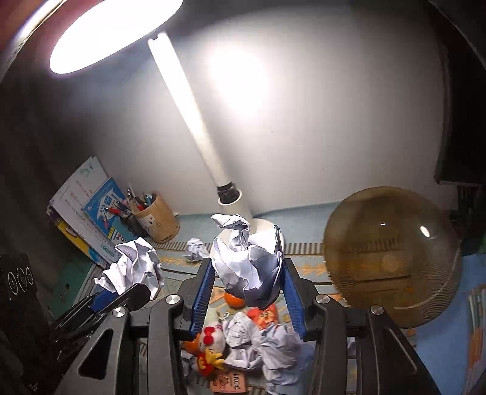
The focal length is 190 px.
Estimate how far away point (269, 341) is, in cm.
18.1
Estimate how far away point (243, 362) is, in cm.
19.5
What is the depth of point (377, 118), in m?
0.216
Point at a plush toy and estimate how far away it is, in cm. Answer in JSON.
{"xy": [262, 317], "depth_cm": 26.6}
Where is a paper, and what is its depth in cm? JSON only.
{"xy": [247, 265], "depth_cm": 10.4}
